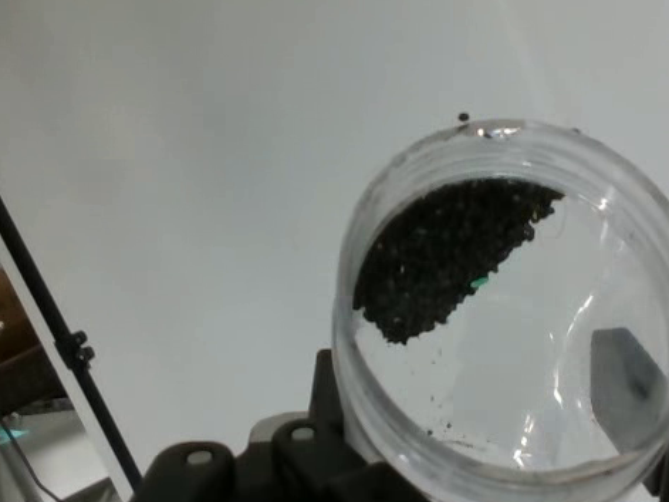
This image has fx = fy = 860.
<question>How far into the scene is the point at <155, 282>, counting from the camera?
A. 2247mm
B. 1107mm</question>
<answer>B</answer>
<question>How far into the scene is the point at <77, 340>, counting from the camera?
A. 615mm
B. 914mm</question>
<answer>B</answer>
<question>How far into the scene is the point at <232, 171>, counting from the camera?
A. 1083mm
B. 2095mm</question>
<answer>A</answer>
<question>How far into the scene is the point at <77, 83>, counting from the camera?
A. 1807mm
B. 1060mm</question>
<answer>B</answer>
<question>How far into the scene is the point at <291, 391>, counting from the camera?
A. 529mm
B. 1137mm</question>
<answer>B</answer>
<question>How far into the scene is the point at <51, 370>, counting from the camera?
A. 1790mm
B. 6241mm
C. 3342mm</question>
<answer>A</answer>
